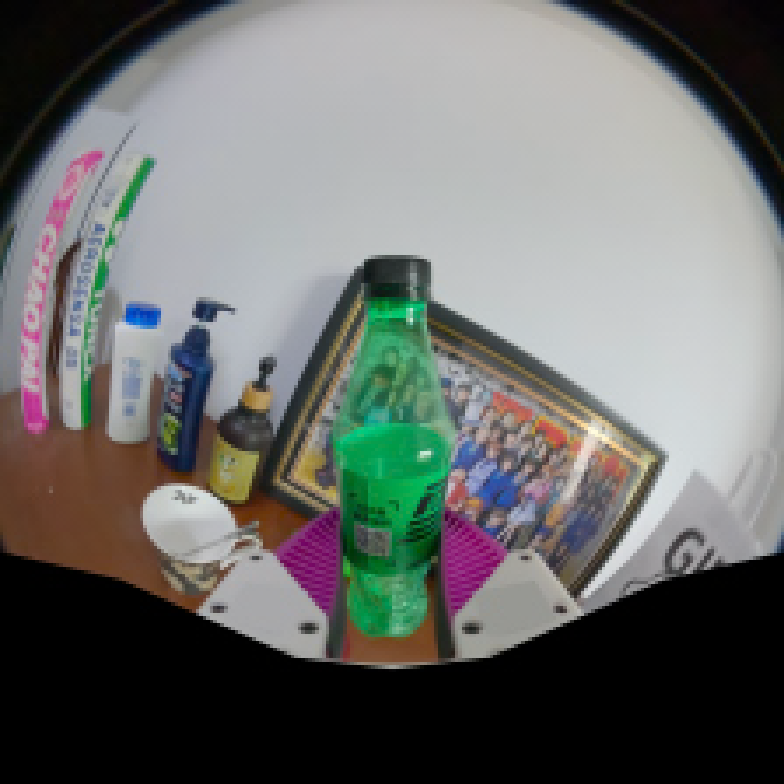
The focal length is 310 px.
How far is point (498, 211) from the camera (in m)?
0.402
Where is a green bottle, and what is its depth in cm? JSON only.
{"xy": [393, 432], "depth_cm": 9.9}
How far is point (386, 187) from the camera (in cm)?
41.3
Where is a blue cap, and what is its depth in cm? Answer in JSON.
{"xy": [141, 313], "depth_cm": 27.8}
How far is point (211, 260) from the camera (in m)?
0.461
